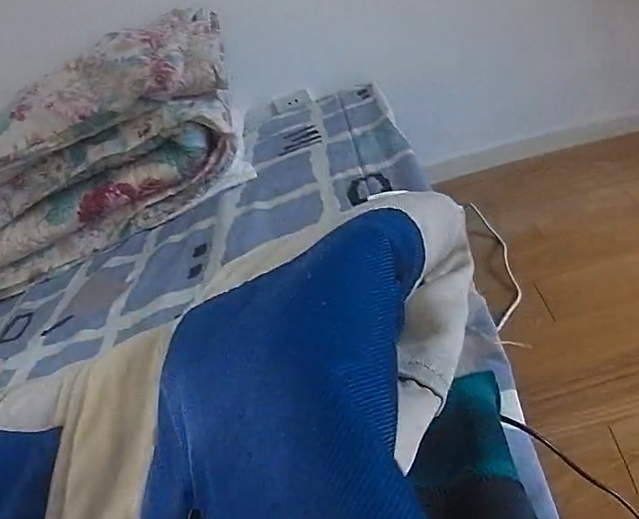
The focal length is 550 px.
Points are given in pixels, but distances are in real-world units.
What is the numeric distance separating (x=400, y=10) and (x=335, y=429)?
4.087 ft

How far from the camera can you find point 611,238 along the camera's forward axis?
92.0 cm

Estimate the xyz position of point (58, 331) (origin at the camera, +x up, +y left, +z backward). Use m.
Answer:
(-0.089, 0.355, -0.686)

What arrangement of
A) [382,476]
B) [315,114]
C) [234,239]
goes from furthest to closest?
[315,114] > [234,239] > [382,476]

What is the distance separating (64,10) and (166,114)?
0.62 meters

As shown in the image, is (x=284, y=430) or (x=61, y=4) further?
(x=61, y=4)

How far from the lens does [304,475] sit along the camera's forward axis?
9.3 centimetres

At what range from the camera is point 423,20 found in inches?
46.34

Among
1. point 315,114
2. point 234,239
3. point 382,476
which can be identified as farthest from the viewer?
point 315,114

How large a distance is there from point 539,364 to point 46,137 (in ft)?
2.68

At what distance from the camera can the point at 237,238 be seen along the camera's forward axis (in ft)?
2.26

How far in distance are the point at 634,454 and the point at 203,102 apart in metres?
0.77

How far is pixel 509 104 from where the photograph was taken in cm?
127.5

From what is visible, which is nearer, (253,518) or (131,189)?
(253,518)

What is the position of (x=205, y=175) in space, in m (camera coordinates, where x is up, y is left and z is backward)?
(0.140, 0.180, -0.872)

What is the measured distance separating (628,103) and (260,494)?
1.50m

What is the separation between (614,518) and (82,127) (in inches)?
34.82

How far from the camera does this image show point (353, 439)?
9.7cm

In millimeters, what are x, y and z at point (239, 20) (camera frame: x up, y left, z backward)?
(556, 166, -1165)

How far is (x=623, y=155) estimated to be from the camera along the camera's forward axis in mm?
1165

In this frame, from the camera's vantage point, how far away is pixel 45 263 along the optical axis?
35.23 inches

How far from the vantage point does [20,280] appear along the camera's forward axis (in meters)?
0.90
